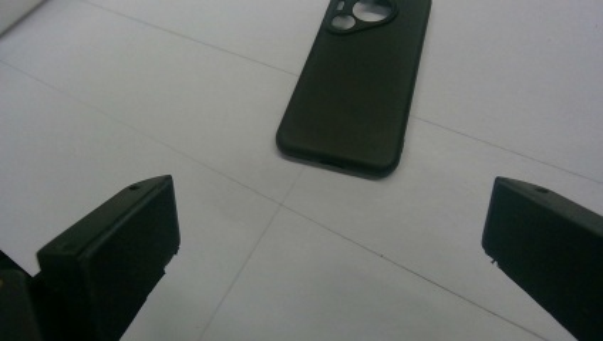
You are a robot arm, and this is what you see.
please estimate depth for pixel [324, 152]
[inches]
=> 7.5 in.
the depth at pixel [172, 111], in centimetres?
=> 23.0 cm.
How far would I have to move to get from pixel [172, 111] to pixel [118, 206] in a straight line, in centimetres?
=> 17.5 cm.
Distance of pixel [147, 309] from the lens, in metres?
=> 0.170 m.
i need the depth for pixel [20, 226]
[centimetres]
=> 20.3 cm.
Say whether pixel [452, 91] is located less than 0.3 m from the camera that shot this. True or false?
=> True.
